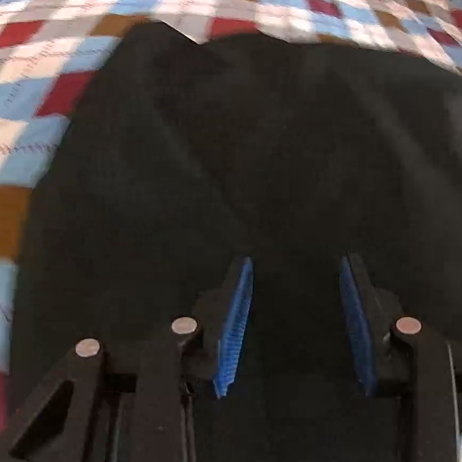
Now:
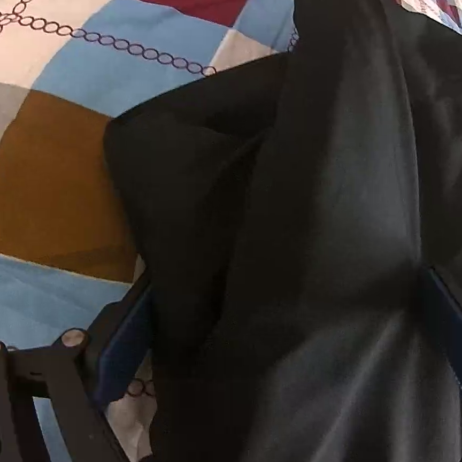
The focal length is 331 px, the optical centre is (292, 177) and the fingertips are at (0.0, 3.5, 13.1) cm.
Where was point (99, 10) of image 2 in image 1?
[22, 133]
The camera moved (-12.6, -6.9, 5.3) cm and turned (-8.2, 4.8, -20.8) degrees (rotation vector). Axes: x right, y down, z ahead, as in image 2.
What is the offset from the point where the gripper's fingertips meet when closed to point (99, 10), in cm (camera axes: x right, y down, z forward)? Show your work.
In image 1: (22, 133)
Lens distortion: too large to triangulate
Depth ≈ 13.6 cm
Right of the camera ≈ -10.2 cm
Down from the camera ≈ -8.8 cm
Offset = (right, down, depth) - fingertips = (-10.2, -8.8, 13.6) - (0.0, 3.5, 13.1) = (-10.2, -12.3, 0.5) cm
Is that point where the fingertips would close? no
